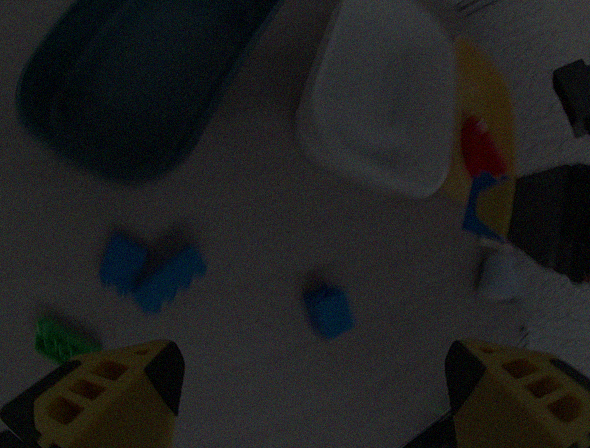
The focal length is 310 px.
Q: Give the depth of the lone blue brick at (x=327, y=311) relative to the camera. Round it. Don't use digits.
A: twenty-seven centimetres
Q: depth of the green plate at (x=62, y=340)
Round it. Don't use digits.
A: seventeen centimetres
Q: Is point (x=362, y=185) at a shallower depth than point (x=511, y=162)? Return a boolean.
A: true
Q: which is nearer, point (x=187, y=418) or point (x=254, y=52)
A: point (x=187, y=418)
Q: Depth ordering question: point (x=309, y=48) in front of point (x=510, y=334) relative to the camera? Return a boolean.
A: true
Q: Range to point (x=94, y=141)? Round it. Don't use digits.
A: twenty centimetres
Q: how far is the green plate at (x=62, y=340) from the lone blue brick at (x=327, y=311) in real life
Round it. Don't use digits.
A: twenty-four centimetres
